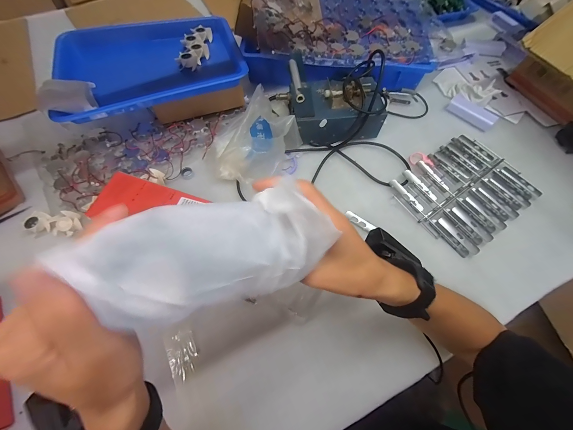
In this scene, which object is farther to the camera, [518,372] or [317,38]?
[317,38]

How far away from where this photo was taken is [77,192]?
17.52 inches

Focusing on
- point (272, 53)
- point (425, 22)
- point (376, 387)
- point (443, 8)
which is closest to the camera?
point (376, 387)

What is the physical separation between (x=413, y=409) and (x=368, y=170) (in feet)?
1.62

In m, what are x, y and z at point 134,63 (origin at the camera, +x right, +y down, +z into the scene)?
(-0.337, -0.337, 0.536)

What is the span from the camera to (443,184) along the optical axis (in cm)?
46.8

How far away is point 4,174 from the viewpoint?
17.43 inches

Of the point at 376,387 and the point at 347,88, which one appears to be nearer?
the point at 376,387

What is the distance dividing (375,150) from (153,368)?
0.53 metres

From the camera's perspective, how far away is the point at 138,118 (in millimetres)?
530

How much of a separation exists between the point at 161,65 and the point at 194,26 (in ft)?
0.37

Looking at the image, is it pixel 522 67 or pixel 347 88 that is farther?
pixel 522 67

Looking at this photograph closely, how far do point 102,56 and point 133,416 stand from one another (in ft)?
2.12

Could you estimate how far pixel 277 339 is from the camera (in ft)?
1.15

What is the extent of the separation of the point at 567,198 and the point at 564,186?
0.04 meters

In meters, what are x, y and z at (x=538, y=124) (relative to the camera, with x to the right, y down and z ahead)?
(0.566, -0.202, 0.544)

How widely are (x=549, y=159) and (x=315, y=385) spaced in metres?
0.66

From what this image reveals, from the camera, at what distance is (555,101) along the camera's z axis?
0.53 metres

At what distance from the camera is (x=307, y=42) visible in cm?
49.2

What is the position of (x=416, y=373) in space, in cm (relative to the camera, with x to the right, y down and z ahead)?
(18.0, 21.8, 33.4)

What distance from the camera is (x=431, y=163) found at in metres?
0.49

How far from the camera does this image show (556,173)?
50.5 cm

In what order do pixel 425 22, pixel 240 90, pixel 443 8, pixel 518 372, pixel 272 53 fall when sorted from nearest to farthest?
pixel 518 372 < pixel 272 53 < pixel 240 90 < pixel 425 22 < pixel 443 8
